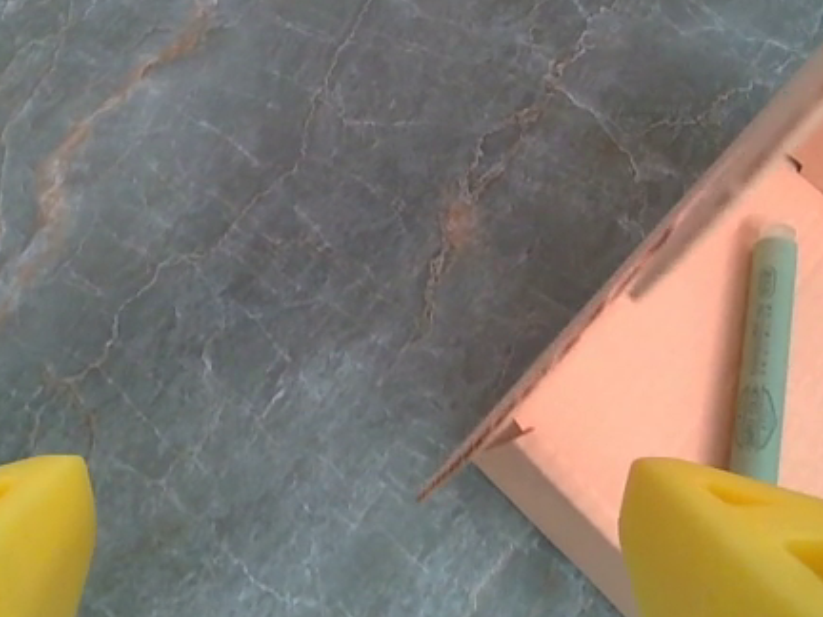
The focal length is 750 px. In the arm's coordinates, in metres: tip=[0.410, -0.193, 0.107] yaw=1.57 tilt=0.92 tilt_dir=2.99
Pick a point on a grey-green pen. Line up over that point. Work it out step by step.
Grey-green pen: at (772, 261)
Where the gripper would land: (290, 534)
Gap right in the picture ≈ 0.135 m
Gap up in the picture ≈ 0.071 m
Picture right, in the arm's axes = (cos(yaw), sin(yaw)) = (cos(1.57), sin(1.57)) = (0.001, 1.000)
Picture up, in the arm's axes = (-sin(yaw), cos(yaw)) = (-1.000, 0.001)
Move = gap right × picture right + gap up × picture up = 0.135 × (0.001, 1.000) + 0.071 × (-1.000, 0.001) = (-0.071, 0.135) m
Goal = tip + move = (0.410, -0.193) + (-0.071, 0.135) = (0.339, -0.058) m
Length of the move = √((-0.071)² + 0.135²) = 0.153 m
Lined up already (within 0.02 m)? 0.153 ≥ 0.02, so no
